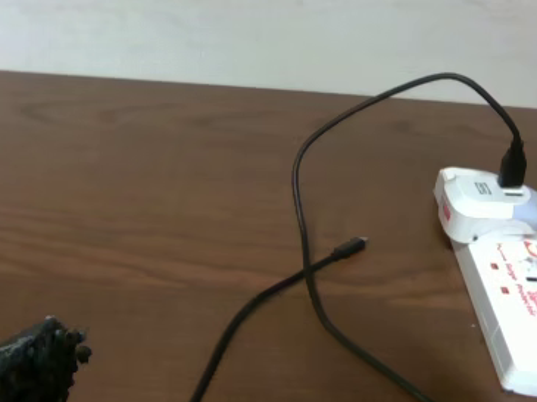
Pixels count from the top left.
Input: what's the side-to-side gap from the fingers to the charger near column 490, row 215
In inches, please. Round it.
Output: 6 inches to the right
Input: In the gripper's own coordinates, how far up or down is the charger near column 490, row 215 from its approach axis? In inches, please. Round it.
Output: 4 inches down
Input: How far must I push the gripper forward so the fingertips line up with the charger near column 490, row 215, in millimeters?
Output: Approximately 242 millimeters
